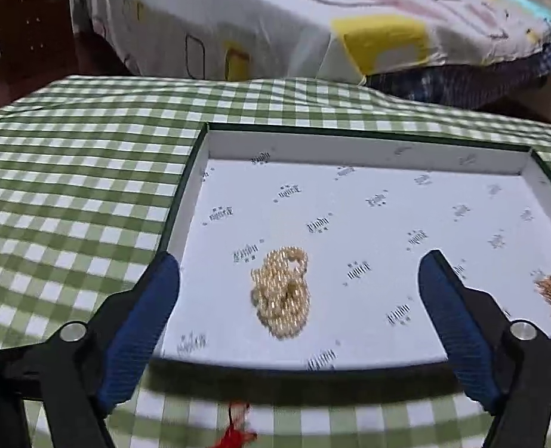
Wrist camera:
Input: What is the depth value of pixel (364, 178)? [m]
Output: around 0.311 meters
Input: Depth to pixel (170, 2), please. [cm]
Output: around 76.6 centimeters
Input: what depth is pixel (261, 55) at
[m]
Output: around 0.569 meters
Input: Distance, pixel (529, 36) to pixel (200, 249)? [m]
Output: around 1.278 meters
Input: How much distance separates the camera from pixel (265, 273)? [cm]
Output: around 22.0 centimeters
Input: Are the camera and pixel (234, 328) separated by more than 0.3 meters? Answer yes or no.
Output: no
